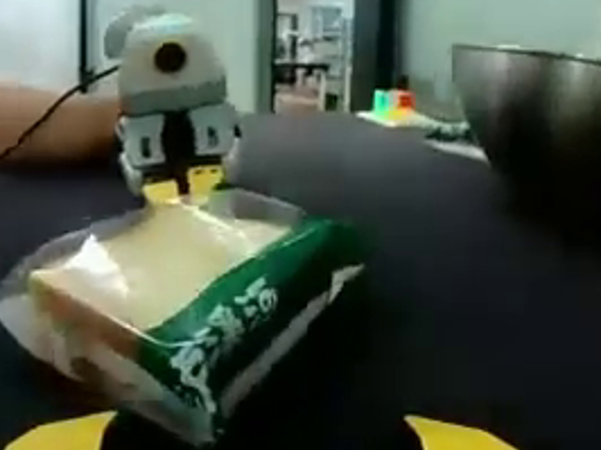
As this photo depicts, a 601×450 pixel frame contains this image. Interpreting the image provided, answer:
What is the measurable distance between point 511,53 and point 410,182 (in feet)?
0.53

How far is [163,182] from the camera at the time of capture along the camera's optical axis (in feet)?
0.89

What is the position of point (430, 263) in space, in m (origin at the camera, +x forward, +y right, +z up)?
(0.262, 0.073, -0.022)

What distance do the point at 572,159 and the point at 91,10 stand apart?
6.041 ft

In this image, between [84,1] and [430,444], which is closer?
[430,444]

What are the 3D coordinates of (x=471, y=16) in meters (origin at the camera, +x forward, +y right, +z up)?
(0.728, 0.300, 0.349)

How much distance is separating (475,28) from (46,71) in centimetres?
167.7

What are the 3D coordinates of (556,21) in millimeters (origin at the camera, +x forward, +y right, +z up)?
(554, 364, 273)

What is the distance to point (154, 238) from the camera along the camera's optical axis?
158 mm

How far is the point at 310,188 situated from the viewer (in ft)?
1.29

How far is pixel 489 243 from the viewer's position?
0.30 metres

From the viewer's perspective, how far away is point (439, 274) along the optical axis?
24.9cm

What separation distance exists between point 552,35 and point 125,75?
0.57 metres

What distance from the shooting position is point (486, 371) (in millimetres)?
168

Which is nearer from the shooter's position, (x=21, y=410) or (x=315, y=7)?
(x=21, y=410)

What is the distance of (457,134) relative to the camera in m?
0.58

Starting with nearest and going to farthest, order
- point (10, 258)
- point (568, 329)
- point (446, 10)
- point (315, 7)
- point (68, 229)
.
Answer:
point (568, 329) → point (10, 258) → point (68, 229) → point (446, 10) → point (315, 7)

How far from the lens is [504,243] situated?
298mm

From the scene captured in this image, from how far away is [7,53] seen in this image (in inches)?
64.44

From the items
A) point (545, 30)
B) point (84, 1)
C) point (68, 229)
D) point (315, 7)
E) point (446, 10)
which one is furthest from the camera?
point (315, 7)

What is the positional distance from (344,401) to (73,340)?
8.4 centimetres

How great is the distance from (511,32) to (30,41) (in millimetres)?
1801

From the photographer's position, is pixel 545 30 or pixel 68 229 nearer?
pixel 68 229
